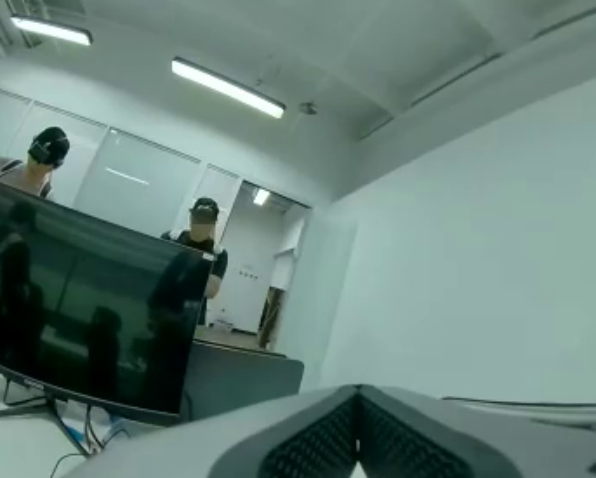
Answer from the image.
Input: Which one's nearer, the surface at column 254, row 73 or the surface at column 395, row 353?
Output: The surface at column 395, row 353
Input: What's the depth of the surface at column 280, row 40 in this frame in meters?
Output: 2.27 metres
Input: Quick one: the surface at column 433, row 61 nearer the lens than the surface at column 508, row 65?
Output: No
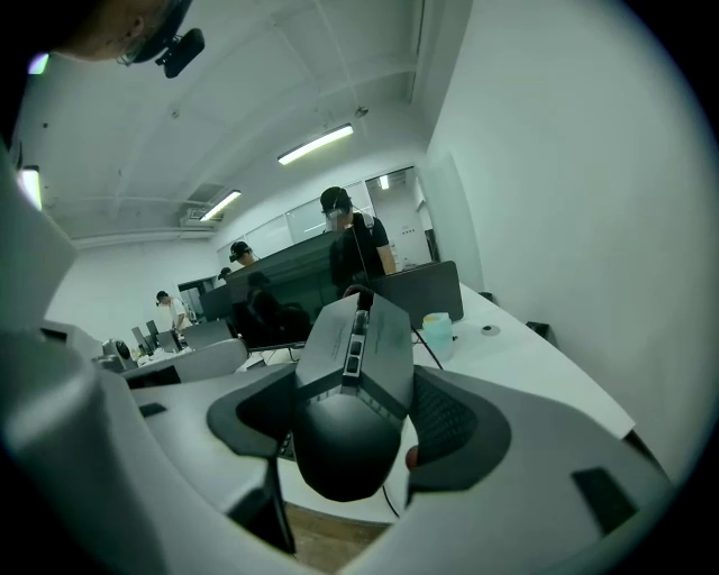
Input: Which one's nearer, the surface at column 302, row 409 or the surface at column 397, row 245?
Output: The surface at column 302, row 409
Input: What's the depth of the mouse @ column 348, row 416 in this frame in meters?
Output: 0.08 metres
Input: Quick one: the surface at column 344, row 321 nearer the lens than the surface at column 446, row 365?
Output: Yes
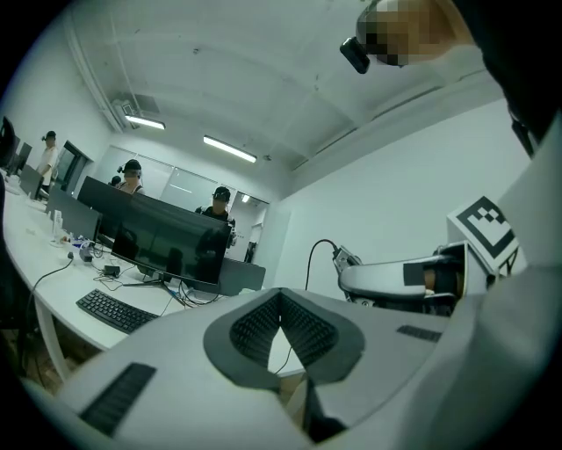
Input: Which one's nearer, the surface at column 273, row 169 or the surface at column 204, row 276?
Output: The surface at column 204, row 276
Input: What's the depth of the surface at column 270, row 225 in this frame in meters?
Output: 3.32 metres
Input: Quick one: the surface at column 241, row 174 nearer the lens than the surface at column 396, row 253?
Output: No
